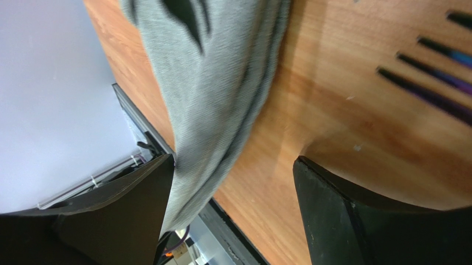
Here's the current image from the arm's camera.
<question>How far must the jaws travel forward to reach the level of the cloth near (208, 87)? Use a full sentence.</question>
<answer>The approach-axis offset between the TCP and the cloth is 1.9 cm.</answer>
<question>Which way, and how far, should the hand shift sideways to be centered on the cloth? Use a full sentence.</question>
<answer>Measured sideways from the fingers, the position of the cloth is 1.3 cm to the left.</answer>
